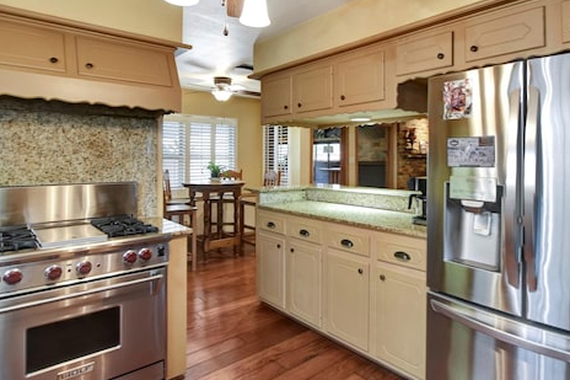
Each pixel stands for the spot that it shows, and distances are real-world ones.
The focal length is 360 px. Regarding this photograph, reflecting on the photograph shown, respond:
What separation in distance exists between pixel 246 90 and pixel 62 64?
3789mm

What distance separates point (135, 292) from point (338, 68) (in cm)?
200

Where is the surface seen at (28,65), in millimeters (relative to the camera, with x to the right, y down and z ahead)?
(-1356, -667, 2069)

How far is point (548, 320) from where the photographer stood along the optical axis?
136 centimetres

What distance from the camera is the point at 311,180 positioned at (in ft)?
18.5

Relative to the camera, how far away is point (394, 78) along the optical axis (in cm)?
226

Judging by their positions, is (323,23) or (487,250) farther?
(323,23)

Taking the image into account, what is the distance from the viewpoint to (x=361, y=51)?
2.50m

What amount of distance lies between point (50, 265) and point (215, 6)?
2.01 meters

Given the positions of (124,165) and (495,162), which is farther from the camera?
(124,165)

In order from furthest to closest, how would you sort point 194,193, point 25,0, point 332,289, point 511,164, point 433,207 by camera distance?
1. point 194,193
2. point 332,289
3. point 25,0
4. point 433,207
5. point 511,164

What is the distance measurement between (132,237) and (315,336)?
158 centimetres

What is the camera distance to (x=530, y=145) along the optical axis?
1.39 m

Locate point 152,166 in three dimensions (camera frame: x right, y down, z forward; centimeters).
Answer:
(-95, -18, 277)

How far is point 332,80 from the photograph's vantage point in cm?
274

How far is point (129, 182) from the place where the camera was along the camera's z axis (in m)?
2.68

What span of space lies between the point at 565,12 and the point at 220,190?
13.3 feet

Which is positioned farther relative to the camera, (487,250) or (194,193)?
(194,193)

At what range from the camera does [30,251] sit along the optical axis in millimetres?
1817

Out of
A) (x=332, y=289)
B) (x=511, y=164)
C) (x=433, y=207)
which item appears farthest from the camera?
(x=332, y=289)

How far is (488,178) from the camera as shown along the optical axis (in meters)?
1.53

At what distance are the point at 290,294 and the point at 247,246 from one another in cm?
273

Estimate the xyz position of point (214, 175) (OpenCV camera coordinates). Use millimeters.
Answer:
(-1050, -232, 5683)
